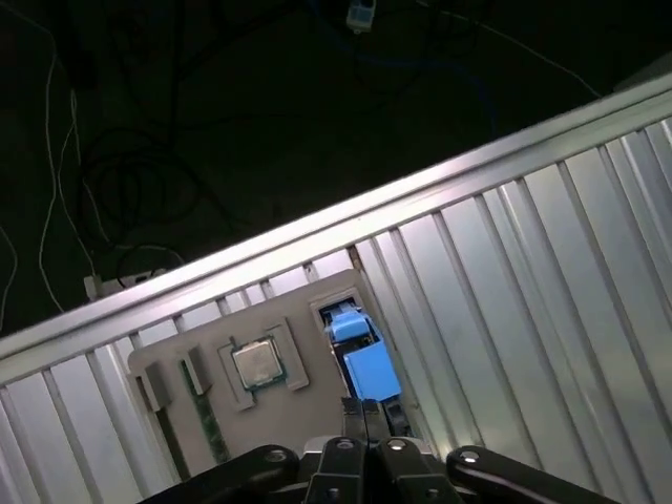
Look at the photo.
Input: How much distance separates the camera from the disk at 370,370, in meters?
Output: 0.197 meters.
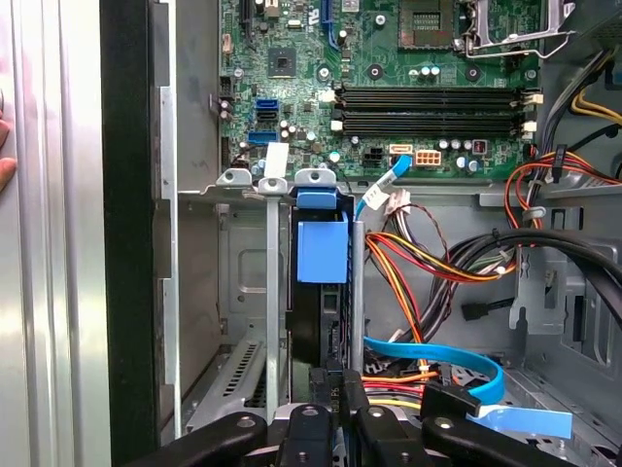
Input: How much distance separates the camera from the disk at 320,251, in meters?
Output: 0.163 meters.
